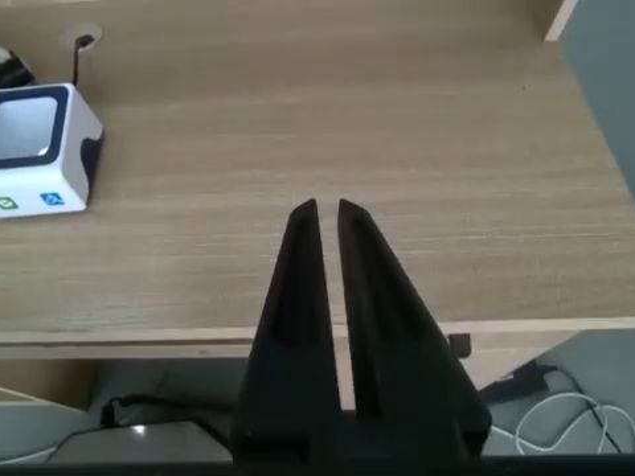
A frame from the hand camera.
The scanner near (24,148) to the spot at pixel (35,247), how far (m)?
About 0.092 m
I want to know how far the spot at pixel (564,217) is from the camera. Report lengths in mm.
About 399 mm
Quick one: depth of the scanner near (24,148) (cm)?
About 37.1 cm
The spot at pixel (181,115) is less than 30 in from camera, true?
Yes
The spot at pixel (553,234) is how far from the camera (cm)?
About 39.0 cm
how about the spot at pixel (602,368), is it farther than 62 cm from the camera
Yes
